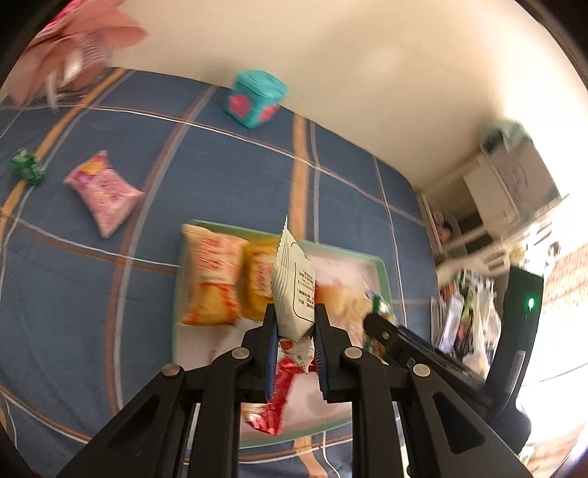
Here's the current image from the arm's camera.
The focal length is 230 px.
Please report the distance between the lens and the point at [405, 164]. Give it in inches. around 22.8 inches
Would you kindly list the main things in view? In view are a black gripper, several snack packets, an open box with a green rim, a small teal container, and a dark blue striped cloth.
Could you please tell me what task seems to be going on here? The gripper seems to be picking up or placing a packet at a box of snacks.
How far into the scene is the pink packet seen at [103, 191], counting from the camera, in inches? around 6.5 inches
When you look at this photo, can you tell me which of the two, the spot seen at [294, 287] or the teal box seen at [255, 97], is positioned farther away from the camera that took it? the teal box
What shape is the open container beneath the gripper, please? The open container is rectangular.
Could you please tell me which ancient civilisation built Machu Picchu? The Inca
